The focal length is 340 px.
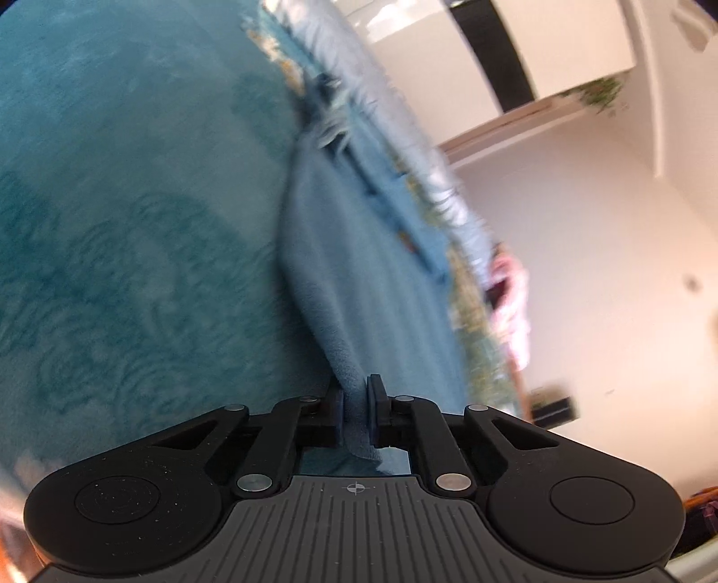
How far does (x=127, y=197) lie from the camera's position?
11.1cm

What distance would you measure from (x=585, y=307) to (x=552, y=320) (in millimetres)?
276

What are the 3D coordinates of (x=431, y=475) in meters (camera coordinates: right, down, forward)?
(0.016, 0.035, 0.063)

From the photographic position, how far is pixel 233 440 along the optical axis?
8.0 centimetres

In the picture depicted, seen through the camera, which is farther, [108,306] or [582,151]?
[582,151]

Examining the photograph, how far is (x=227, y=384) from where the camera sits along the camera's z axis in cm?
12.8

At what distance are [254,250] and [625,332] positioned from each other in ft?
7.906

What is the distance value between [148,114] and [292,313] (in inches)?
5.50

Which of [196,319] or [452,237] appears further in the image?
[452,237]

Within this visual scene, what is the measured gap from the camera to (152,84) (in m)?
0.137

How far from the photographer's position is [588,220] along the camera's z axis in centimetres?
218.3

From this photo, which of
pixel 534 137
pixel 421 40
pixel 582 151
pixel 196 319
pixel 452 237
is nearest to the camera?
pixel 196 319

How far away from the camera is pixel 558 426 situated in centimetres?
162.9

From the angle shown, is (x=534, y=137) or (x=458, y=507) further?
(x=534, y=137)

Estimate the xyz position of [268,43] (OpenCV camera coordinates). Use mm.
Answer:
(-117, -355, 336)

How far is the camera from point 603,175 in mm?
2228

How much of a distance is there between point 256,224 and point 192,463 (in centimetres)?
14.7

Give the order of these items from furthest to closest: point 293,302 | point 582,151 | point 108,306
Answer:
point 582,151 → point 293,302 → point 108,306

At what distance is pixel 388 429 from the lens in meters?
0.099

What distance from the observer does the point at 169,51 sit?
0.520ft

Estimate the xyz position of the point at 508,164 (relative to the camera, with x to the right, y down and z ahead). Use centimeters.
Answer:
(156.7, -146.9, 296.6)

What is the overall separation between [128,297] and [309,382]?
10.1 centimetres
